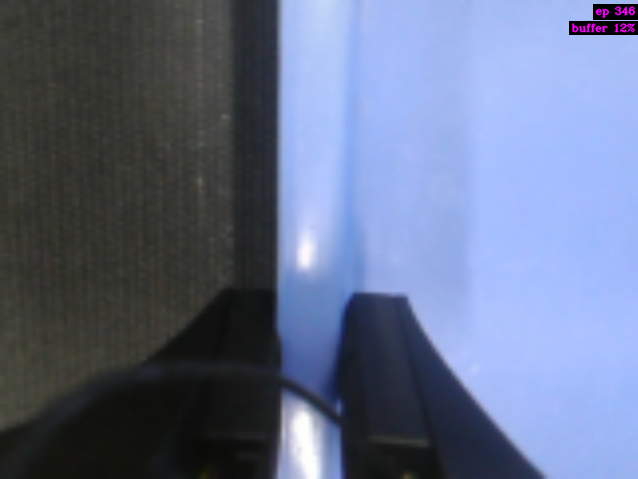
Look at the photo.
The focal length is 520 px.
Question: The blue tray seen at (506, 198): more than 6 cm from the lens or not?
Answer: yes

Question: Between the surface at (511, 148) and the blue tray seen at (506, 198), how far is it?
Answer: 1.3 cm

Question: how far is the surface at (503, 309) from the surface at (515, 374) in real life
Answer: 1.8 cm

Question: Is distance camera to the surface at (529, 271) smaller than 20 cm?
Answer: yes

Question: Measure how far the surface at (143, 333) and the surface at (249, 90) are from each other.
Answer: 7.1 cm

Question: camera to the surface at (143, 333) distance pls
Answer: 14.3 cm

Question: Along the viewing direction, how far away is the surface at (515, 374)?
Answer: 14.1 cm

